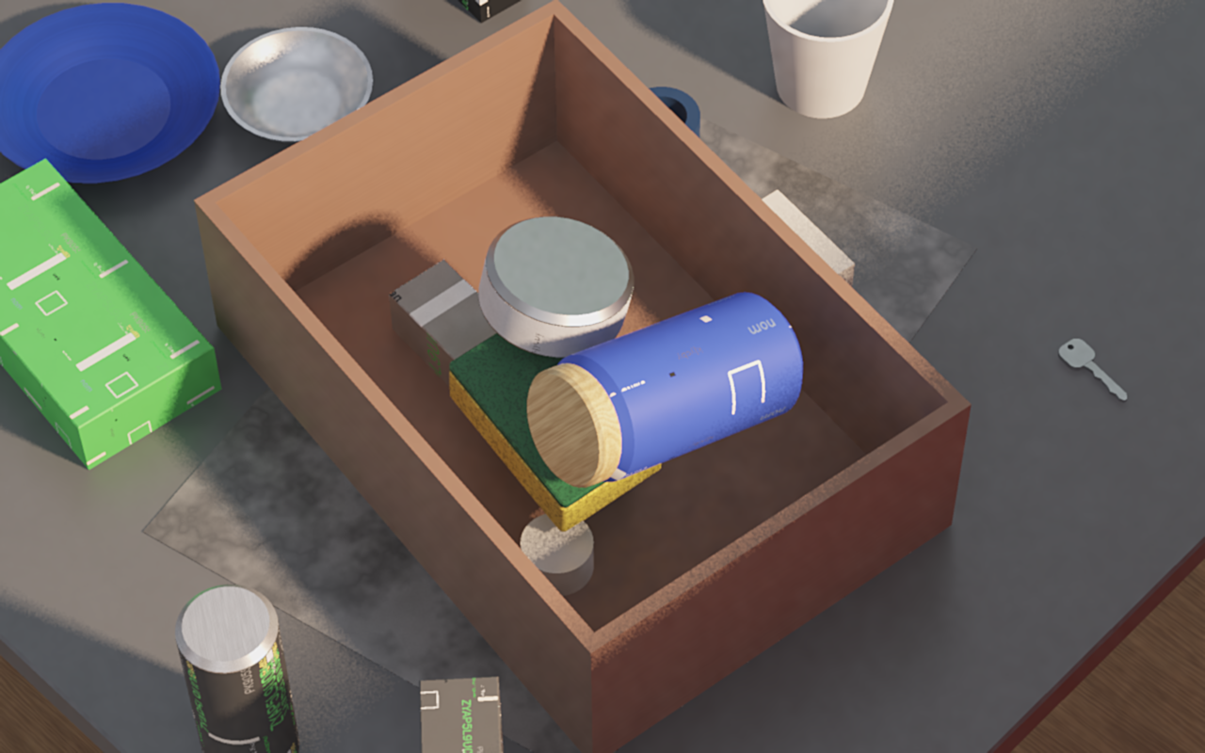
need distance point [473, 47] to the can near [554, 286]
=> ~19 centimeters
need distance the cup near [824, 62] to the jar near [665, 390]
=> ~34 centimeters
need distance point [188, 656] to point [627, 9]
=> ~63 centimeters
